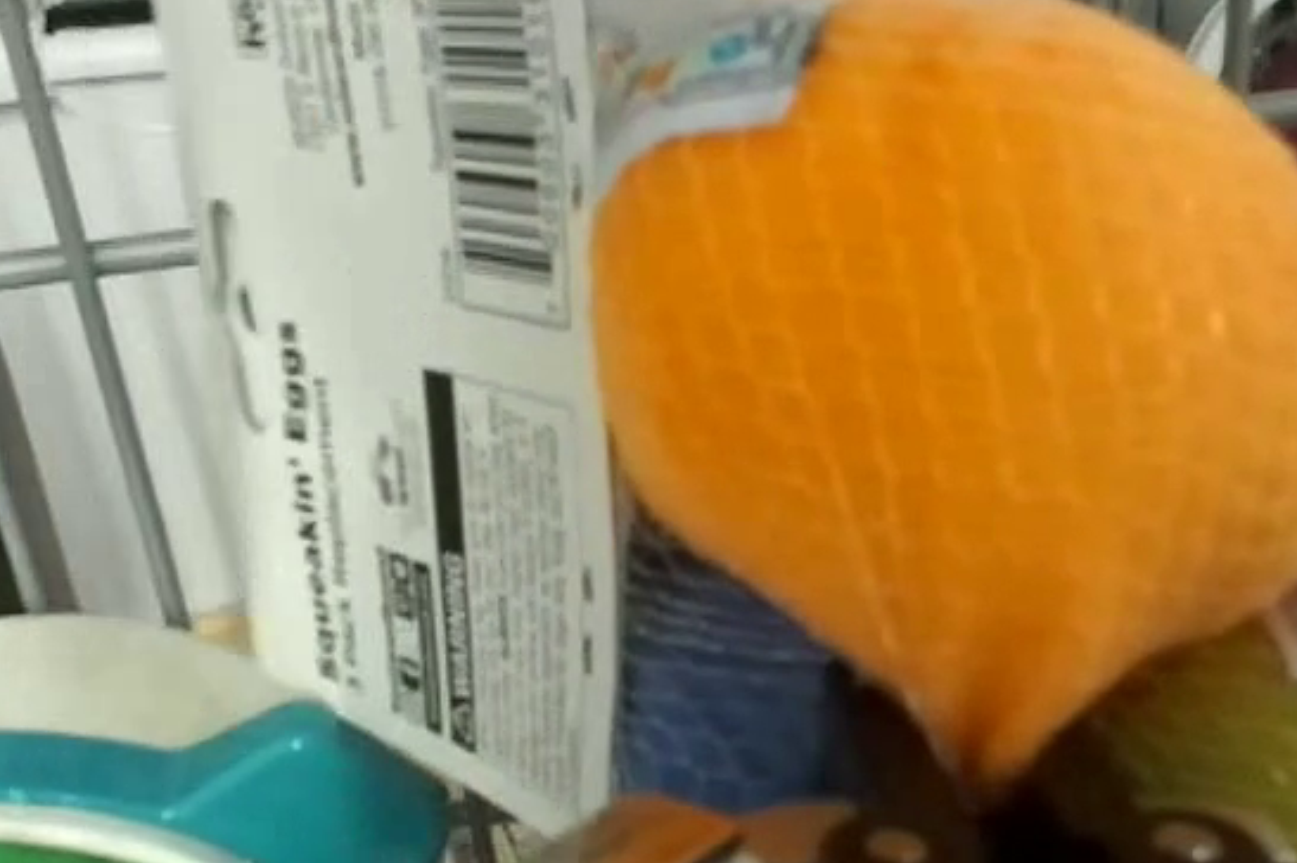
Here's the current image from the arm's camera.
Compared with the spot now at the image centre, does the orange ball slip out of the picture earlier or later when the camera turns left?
earlier
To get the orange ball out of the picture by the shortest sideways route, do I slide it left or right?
right
